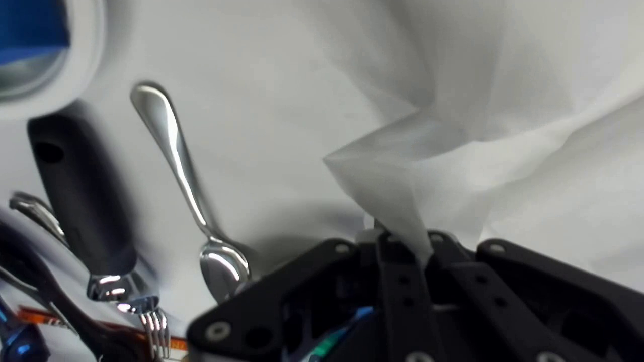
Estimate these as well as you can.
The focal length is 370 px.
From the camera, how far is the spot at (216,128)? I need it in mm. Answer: ~187 mm.
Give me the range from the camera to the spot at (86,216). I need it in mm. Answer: ~205 mm.
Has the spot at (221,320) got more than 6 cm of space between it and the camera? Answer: Yes.
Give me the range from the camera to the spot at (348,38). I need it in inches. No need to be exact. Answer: ~6 in.
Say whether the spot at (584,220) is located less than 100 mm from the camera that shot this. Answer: No.
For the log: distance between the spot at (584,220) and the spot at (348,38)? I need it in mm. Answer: ~161 mm.
